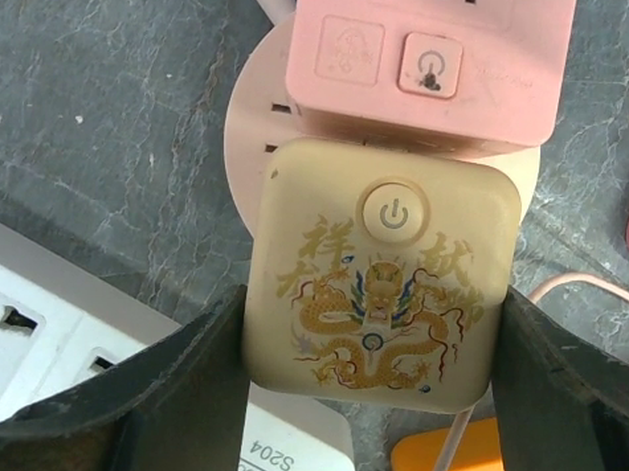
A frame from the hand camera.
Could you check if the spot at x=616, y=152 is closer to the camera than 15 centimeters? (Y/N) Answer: N
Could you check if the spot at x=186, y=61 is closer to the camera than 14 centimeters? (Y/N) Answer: N
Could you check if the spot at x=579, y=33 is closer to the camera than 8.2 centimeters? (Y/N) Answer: N
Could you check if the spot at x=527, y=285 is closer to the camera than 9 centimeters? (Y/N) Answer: N
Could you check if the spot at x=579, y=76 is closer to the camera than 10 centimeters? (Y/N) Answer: N
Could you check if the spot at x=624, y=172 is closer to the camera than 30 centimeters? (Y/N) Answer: Y
